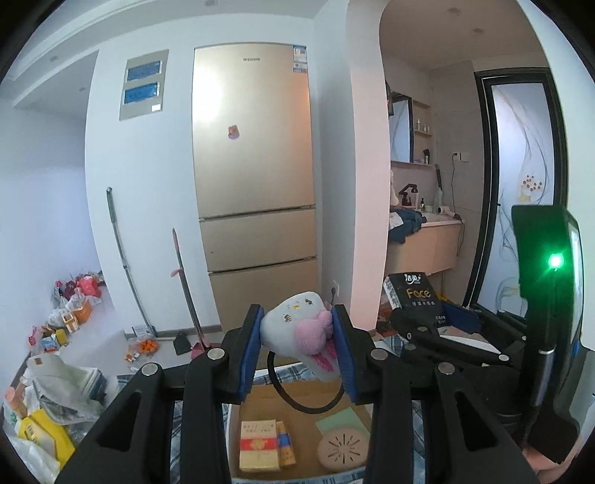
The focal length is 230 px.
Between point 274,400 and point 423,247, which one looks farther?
point 423,247

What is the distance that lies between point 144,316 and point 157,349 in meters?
0.27

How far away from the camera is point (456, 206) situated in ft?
5.43

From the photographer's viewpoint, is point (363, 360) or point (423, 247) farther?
point (423, 247)

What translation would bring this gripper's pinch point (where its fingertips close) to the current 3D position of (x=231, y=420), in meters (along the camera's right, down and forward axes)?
(-0.107, 0.239, 0.152)

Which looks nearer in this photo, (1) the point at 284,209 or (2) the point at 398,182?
(1) the point at 284,209

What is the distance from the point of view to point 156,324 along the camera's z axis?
4.933 ft

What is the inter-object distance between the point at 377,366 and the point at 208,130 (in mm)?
993

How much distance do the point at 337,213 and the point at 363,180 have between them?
301 mm

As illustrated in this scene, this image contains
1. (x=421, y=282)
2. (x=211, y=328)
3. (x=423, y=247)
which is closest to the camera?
(x=421, y=282)

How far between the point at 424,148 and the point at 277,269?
1.71 meters

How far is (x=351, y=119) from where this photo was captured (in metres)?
1.05

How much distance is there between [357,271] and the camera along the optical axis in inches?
52.14

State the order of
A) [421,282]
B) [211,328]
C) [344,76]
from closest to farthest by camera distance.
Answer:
1. [421,282]
2. [344,76]
3. [211,328]

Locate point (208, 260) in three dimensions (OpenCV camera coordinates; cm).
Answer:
(-40.2, 4.3, 97.4)

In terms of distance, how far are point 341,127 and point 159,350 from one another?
77.57 inches

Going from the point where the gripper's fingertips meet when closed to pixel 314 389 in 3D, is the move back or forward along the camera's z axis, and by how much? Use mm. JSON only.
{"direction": "forward", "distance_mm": 238}

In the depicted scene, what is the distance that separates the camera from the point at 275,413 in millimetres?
333

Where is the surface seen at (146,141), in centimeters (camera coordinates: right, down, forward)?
(-97.1, -70.7, 110.9)

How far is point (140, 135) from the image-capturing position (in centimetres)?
108.1

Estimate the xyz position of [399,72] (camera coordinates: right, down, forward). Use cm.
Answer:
(90.3, -157.5, 140.0)

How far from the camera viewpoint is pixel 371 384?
0.06m

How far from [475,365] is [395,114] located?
85.38 inches

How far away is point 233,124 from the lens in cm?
82.4

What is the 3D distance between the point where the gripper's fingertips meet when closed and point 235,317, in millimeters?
1063

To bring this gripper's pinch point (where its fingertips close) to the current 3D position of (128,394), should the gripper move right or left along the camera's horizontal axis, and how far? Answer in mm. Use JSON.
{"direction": "left", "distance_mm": 52}

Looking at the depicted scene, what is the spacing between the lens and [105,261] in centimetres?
123.2
